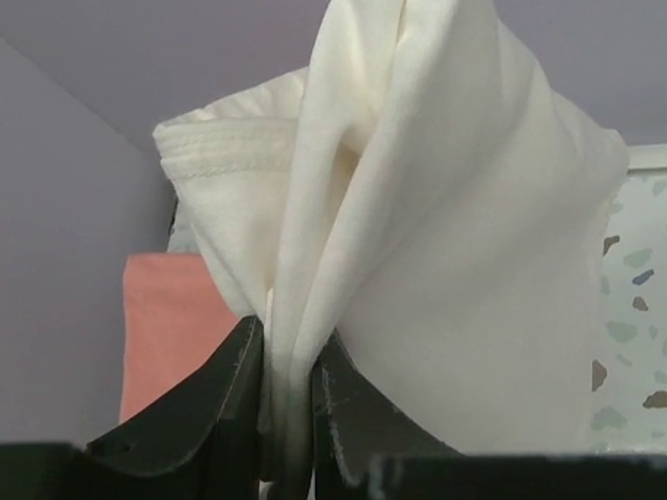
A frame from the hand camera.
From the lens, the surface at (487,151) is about 16.9 centimeters away.
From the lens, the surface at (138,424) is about 8.0 centimeters away.
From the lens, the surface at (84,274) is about 52.6 centimeters away.
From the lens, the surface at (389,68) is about 14.9 centimeters away.
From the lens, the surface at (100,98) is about 51.5 centimeters away.
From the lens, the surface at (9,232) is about 45.5 centimeters away.
